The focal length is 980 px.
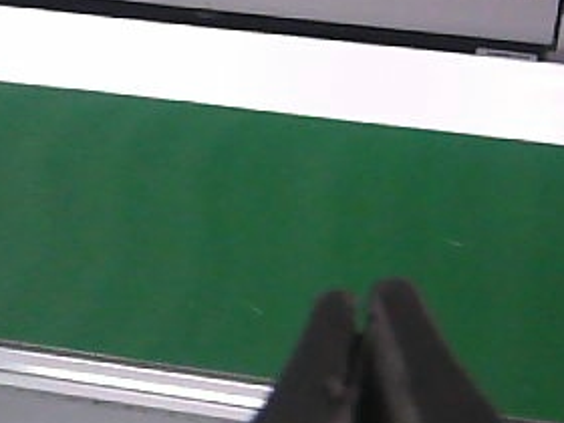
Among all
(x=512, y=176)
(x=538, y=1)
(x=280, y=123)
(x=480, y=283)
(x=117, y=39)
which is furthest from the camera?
(x=117, y=39)

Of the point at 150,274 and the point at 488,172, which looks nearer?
the point at 150,274

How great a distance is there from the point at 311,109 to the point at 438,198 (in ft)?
0.590

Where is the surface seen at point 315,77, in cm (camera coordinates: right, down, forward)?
(2.0, -8.1, 59.8)

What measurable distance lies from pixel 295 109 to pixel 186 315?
0.742 ft

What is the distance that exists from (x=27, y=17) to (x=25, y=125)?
0.222 m

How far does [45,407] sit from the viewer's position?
43.4 cm

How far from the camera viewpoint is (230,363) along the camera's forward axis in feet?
1.172

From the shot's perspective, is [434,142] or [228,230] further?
[434,142]

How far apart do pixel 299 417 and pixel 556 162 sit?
1.168 feet

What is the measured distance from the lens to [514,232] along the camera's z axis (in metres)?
0.393

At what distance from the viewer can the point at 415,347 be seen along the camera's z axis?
98 millimetres

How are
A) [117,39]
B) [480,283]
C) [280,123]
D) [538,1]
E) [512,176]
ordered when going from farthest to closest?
[117,39], [538,1], [280,123], [512,176], [480,283]

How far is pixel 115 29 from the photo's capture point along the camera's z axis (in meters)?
0.644

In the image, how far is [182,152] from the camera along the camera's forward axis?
0.440 metres

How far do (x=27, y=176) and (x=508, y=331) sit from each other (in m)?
0.213

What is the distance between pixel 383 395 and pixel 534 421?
256 millimetres

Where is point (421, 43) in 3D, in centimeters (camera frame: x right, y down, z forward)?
(8.9, -10.7, 62.0)

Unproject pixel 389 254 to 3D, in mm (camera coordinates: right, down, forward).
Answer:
(42, 17, 389)

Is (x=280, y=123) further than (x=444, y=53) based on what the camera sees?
No

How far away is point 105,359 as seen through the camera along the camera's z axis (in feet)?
1.197

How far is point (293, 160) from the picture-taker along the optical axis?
0.432 metres

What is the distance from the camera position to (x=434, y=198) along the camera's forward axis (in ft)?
1.344
